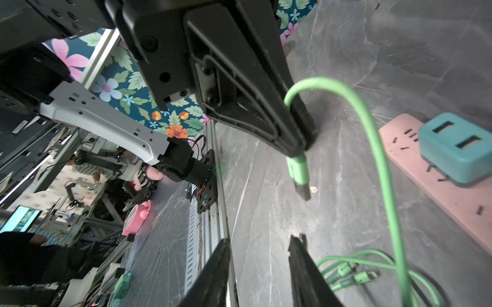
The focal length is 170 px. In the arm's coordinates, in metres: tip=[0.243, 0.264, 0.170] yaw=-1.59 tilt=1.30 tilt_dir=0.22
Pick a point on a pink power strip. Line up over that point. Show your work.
Pink power strip: at (453, 196)
Where the gripper would land: (352, 283)
Error right in the picture: about 0.109 m
Error up in the picture: about 0.044 m
Picture right, in the arm's axes = (cos(yaw), sin(yaw)) = (cos(-1.59), sin(-1.59)) = (-0.019, -1.000)
Picture up, in the arm's axes = (-sin(yaw), cos(yaw)) = (1.000, -0.019)
Move = error right * picture right + error up * picture up = 0.109 * (-0.019, -1.000) + 0.044 * (1.000, -0.019) = (0.042, -0.110) m
Target = tip + move = (0.243, 0.264) + (0.042, -0.110) = (0.285, 0.154) m
Distance to move = sqrt(0.042^2 + (-0.110)^2) = 0.118 m
Lined up before moving (within 0.02 m)? 0.118 >= 0.02, so no
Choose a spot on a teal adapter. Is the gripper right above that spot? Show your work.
Teal adapter: at (455, 142)
Where the gripper would land: (352, 283)
Error right in the picture: about 0.120 m
Error up in the picture: about 0.060 m
Picture right, in the arm's axes = (cos(yaw), sin(yaw)) = (cos(-1.59), sin(-1.59)) = (-0.019, -1.000)
Picture up, in the arm's axes = (-sin(yaw), cos(yaw)) = (1.000, -0.019)
Move = error right * picture right + error up * picture up = 0.120 * (-0.019, -1.000) + 0.060 * (1.000, -0.019) = (0.058, -0.121) m
Target = tip + move = (0.243, 0.264) + (0.058, -0.121) = (0.301, 0.143) m
Distance to move = sqrt(0.058^2 + (-0.121)^2) = 0.134 m
Lined up (within 0.02 m)? 0.134 >= 0.02, so no
